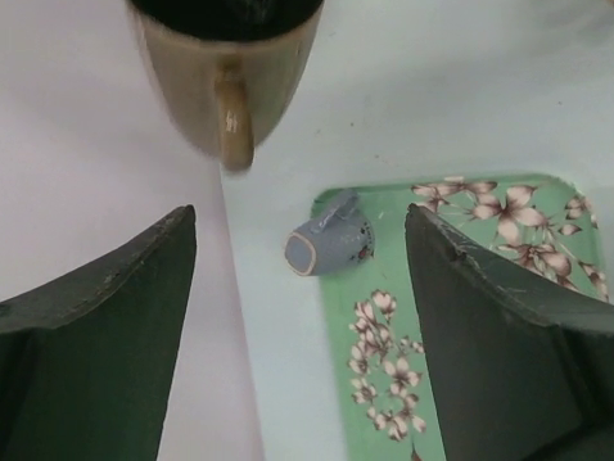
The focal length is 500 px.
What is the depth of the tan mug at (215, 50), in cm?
17.0
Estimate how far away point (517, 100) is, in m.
0.44
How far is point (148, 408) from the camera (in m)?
0.10
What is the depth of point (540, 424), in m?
0.07
